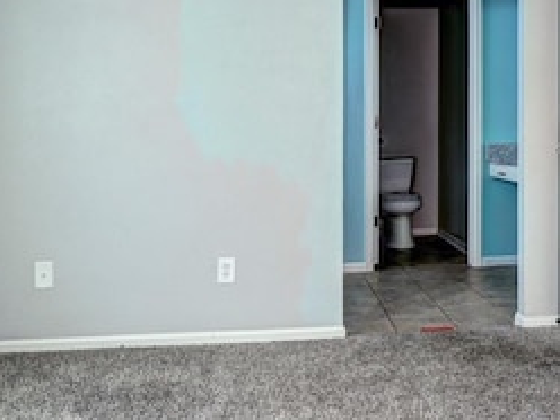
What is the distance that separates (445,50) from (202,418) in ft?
14.8

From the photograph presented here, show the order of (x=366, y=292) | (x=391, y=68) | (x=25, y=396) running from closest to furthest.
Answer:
(x=25, y=396) < (x=366, y=292) < (x=391, y=68)

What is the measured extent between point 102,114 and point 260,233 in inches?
35.5

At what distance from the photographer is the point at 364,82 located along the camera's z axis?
16.0ft

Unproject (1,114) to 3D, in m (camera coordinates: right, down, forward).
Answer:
(-1.22, -0.44, 3.38)

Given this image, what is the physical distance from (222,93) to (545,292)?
6.07 feet

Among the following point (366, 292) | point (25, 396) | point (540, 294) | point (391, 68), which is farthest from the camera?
point (391, 68)

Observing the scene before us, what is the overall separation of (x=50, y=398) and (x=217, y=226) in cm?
99

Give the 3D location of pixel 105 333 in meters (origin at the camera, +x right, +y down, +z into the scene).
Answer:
(-0.77, 0.54, 3.50)

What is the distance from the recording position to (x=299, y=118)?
133 inches

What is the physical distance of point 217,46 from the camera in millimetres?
3338

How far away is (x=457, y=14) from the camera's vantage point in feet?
18.8

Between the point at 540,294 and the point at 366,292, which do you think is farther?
the point at 366,292

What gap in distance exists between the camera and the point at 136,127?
3.39 metres

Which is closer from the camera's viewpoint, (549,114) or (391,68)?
(549,114)

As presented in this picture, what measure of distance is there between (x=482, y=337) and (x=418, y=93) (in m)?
3.65

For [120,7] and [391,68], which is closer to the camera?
[120,7]

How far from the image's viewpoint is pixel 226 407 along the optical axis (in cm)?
269

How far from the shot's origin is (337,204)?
343 centimetres

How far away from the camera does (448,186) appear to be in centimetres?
618

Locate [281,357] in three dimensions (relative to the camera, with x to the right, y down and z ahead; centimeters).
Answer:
(2, 63, 323)

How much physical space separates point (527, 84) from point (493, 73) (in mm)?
1648

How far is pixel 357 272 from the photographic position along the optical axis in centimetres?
502
